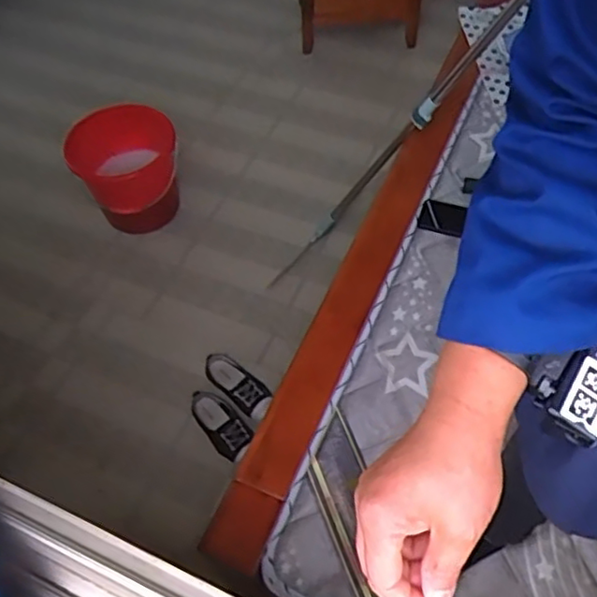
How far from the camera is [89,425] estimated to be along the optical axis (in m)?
1.54

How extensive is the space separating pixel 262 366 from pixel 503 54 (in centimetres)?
97.4

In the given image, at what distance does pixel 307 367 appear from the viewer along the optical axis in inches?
42.54

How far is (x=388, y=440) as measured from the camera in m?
1.04

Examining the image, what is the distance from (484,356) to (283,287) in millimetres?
1468

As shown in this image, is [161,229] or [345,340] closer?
[345,340]

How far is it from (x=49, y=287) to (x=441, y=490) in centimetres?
164.9

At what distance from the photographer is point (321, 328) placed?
1.13 metres

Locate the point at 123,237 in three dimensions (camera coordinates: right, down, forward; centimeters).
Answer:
(-52.6, -18.5, 189.2)

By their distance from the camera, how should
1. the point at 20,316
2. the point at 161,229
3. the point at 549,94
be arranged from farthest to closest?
the point at 161,229 → the point at 20,316 → the point at 549,94

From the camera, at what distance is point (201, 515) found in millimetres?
1409

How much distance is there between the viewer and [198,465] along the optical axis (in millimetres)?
1511

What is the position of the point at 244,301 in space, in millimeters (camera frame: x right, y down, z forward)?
(-150, 9, 1755)

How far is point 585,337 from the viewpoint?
0.33m

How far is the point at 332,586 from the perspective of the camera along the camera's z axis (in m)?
0.91

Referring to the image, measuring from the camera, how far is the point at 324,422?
105.7 cm

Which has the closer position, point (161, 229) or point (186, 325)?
point (186, 325)

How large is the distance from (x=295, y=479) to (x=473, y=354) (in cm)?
72.0

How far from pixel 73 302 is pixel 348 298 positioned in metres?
0.90

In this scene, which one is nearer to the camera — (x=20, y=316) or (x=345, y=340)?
(x=345, y=340)

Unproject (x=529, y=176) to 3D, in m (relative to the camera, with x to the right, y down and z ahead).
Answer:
(0.123, -0.065, 0.335)

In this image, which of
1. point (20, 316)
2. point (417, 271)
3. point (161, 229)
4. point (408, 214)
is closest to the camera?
point (417, 271)

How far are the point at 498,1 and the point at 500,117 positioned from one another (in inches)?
15.73
